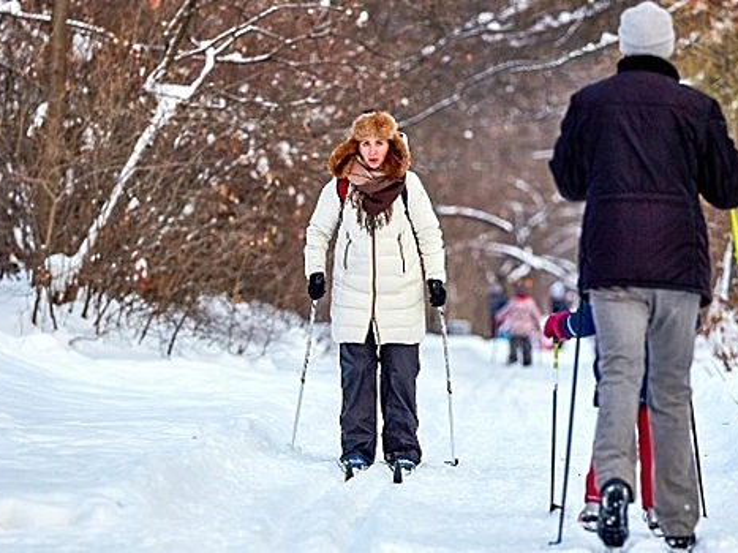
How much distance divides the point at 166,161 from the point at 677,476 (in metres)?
16.4

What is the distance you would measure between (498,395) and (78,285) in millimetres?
5366

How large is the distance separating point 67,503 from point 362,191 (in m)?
5.47

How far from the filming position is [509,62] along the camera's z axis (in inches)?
1783

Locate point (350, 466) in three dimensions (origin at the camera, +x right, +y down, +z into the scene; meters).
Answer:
(-0.10, 0.97, 16.36)

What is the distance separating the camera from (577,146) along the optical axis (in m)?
11.9

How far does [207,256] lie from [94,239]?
2.98m

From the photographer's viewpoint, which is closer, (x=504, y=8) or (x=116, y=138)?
(x=116, y=138)

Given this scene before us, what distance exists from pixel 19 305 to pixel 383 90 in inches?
455

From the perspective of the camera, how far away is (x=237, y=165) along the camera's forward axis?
3051 cm

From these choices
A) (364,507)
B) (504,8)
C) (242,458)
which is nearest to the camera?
(364,507)

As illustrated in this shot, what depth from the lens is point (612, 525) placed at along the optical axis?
11.2 meters

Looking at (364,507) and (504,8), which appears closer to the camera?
(364,507)

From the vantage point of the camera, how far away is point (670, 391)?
11790 millimetres

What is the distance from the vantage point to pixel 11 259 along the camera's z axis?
89.5ft

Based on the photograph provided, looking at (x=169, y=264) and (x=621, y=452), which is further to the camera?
(x=169, y=264)

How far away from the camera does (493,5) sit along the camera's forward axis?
146 ft

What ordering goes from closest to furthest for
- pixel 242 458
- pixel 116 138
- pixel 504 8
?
pixel 242 458 → pixel 116 138 → pixel 504 8

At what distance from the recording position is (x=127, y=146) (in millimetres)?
27389

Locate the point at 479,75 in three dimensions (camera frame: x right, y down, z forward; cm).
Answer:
(157, -286, 4538)

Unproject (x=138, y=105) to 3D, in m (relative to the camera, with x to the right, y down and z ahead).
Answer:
(-1.98, -1.47, 27.47)

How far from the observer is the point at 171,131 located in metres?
28.2

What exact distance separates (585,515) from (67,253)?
49.7 feet
